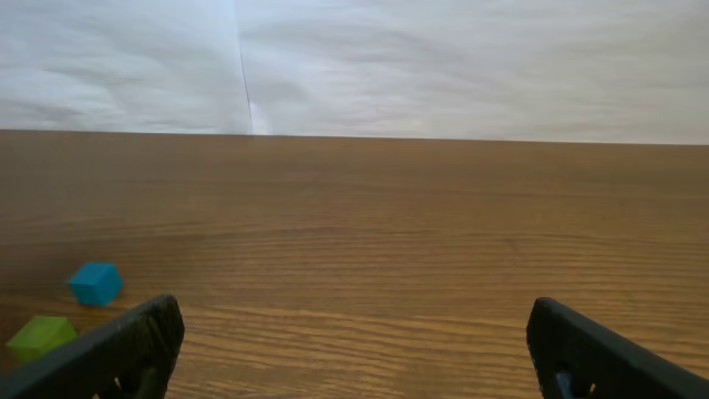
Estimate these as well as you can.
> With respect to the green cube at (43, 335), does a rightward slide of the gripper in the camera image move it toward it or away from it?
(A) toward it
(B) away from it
(B) away from it
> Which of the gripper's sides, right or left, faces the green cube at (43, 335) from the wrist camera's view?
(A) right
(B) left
(B) left
